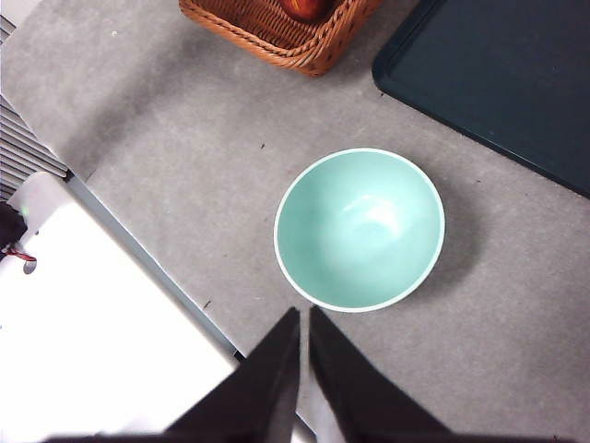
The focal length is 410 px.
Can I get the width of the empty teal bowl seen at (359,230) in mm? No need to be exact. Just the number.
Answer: 117
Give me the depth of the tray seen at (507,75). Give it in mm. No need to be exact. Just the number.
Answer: 340
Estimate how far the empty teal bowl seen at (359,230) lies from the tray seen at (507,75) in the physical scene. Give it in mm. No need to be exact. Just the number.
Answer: 174
